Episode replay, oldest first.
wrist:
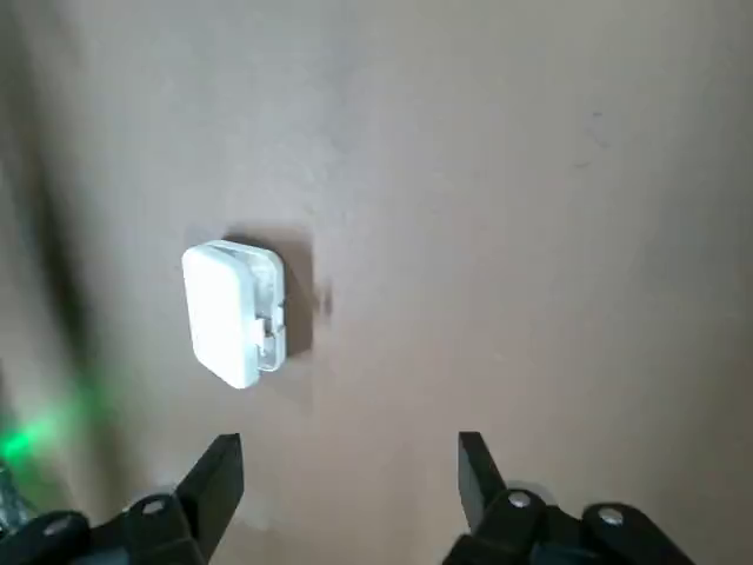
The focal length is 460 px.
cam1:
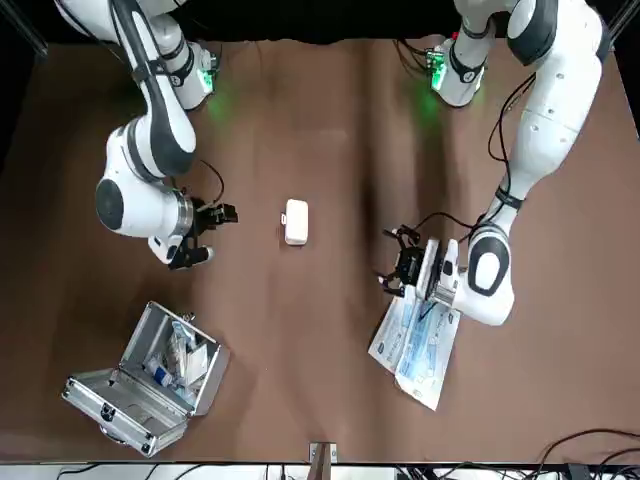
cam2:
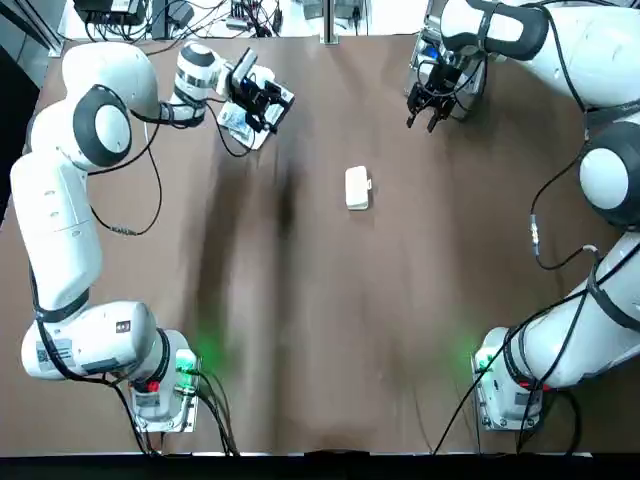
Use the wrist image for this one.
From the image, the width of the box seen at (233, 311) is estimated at 0.077 m.
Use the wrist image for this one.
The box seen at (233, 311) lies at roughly 0.346 m from the camera.
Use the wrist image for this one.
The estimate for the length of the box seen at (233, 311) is 0.118 m.
